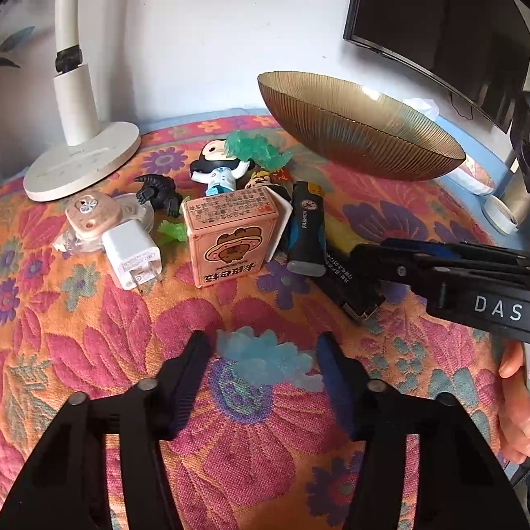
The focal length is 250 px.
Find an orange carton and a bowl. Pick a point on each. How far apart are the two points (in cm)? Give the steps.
Orange carton: at (230, 228), depth ≈ 10.3 cm
Bowl: at (362, 129), depth ≈ 15.8 cm
Gap across the image ≈ 12.8 cm
Depth gap = 15.8 - 10.3 = 5.5 cm
Total distance = √(gap across the image² + depth gap²) = √(12.8² + 5.5²) = 13.9 cm
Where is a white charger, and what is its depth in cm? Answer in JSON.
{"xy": [133, 255], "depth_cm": 12.0}
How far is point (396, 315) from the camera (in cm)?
14.3
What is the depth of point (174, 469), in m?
0.082
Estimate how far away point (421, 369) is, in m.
0.122
